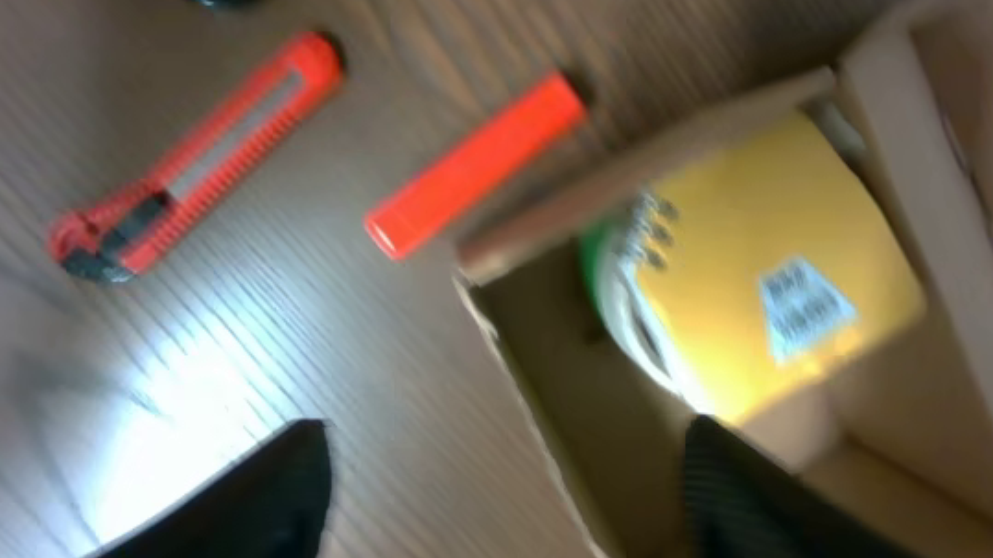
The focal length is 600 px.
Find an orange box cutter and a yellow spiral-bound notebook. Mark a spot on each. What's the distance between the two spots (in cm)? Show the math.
Orange box cutter: at (109, 238), depth ~ 25.3 cm
Yellow spiral-bound notebook: at (776, 288), depth ~ 18.8 cm
Gap across the image ~ 25.4 cm
Depth gap = 25.3 - 18.8 = 6.5 cm
Straight-line distance = sqrt(gap across the image**2 + depth gap**2) = sqrt(25.4**2 + 6.5**2) = 26.2 cm
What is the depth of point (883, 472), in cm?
28.5
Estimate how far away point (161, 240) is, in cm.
25.5
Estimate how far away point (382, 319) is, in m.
0.28
